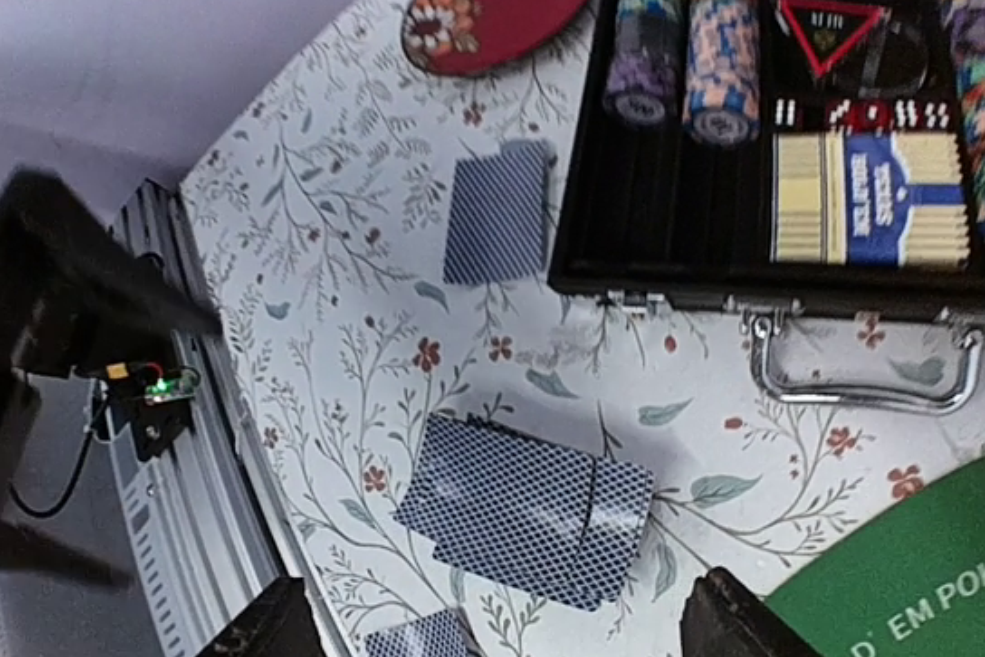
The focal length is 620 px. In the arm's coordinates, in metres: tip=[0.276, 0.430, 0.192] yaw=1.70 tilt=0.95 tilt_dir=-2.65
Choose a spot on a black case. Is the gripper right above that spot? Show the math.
Black case: pixel (663, 212)
Spot straight below the gripper: (689, 560)
Error right in the image ≈ 0.009 m (measured in the arm's xy plane; from this camera angle, the point appears left of the landing spot)
Error up in the image ≈ 0.167 m
Image right, in the arm's axes = (cos(yaw), sin(yaw)) = (cos(1.70), sin(1.70)) = (-0.129, 0.992)
Image up, in the arm's axes = (-sin(yaw), cos(yaw)) = (-0.992, -0.129)
Move = error right × image right + error up × image up = 0.009 × (-0.129, 0.992) + 0.167 × (-0.992, -0.129) = (-0.167, -0.013) m
Target = tip + move = (0.276, 0.430) + (-0.167, -0.013) = (0.109, 0.417) m
Distance to move = √((-0.167)² + (-0.013)²) = 0.168 m
Lined up (within 0.02 m)? 0.168 ≥ 0.02, so no
